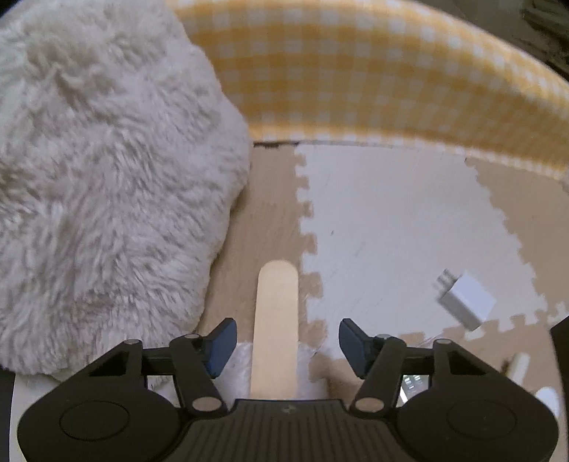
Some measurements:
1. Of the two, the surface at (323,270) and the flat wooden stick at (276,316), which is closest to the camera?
flat wooden stick at (276,316)
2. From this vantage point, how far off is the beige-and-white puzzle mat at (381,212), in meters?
0.30
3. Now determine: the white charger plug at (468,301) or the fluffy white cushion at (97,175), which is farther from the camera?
white charger plug
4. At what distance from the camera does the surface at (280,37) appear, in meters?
0.26
